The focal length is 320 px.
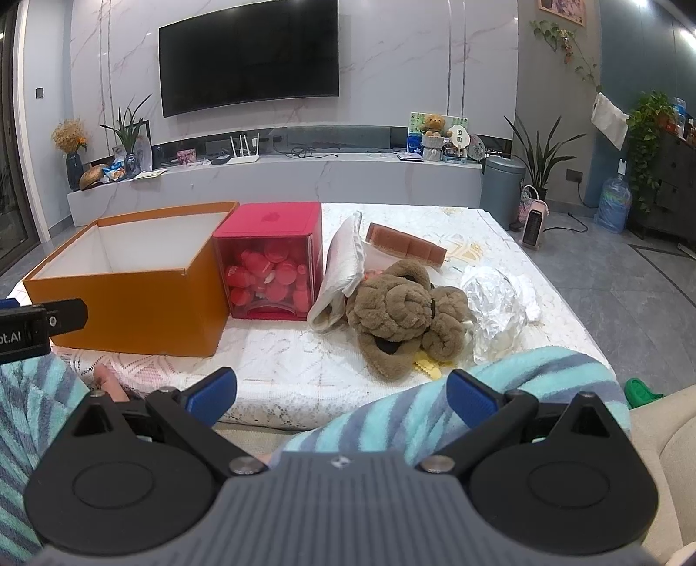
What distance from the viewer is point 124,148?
70.37 inches

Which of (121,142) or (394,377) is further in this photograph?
(121,142)

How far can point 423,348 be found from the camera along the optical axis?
348 mm

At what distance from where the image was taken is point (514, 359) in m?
0.18

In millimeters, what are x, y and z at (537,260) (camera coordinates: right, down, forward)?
(935, -168, 1388)

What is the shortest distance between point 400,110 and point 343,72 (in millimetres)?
418

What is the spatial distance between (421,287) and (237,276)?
212mm

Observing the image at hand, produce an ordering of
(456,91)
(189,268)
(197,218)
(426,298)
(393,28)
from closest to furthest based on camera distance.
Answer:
(189,268) → (426,298) → (197,218) → (393,28) → (456,91)

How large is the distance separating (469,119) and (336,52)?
3.019ft

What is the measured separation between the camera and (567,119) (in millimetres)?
1650

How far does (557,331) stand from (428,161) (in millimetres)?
1625

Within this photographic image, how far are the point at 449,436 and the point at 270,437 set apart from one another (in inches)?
8.51

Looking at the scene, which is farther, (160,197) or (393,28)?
(160,197)

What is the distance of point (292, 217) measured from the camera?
1.245ft

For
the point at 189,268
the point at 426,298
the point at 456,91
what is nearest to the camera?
the point at 189,268

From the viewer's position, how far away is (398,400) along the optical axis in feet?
0.68

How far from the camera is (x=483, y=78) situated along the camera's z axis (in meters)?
1.59

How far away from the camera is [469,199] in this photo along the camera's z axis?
1806 millimetres

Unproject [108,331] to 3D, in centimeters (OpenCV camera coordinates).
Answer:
(-28.9, 4.5, 32.1)

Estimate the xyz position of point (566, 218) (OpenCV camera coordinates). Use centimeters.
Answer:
(160.7, -55.0, 192.4)

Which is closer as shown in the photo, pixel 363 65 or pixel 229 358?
pixel 229 358

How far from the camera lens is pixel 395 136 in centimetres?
186.8

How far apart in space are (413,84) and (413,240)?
1721 millimetres
